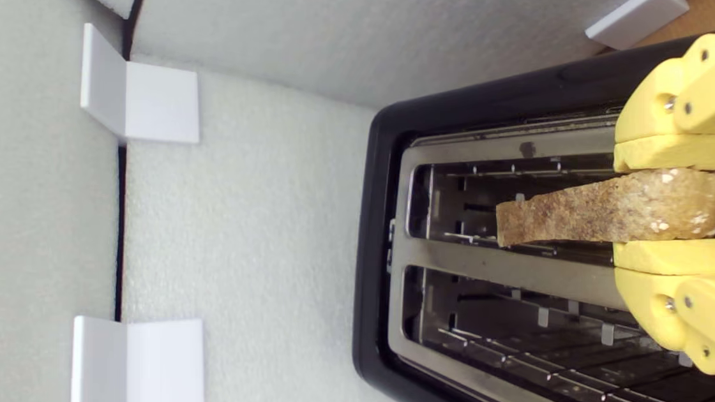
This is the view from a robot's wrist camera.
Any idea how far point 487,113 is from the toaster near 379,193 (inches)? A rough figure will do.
The distance is about 5 inches.

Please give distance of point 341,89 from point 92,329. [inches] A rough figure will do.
Roughly 14 inches in a straight line.

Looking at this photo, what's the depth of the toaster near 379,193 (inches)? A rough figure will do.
Roughly 16 inches from the viewpoint.

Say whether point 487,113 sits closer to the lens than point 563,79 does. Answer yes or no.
No.

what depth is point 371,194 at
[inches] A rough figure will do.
I'd say 17 inches.

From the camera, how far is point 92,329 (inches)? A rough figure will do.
The depth is 13 inches.

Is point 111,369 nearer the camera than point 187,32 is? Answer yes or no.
Yes.

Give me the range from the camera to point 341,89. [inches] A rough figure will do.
Around 23 inches.

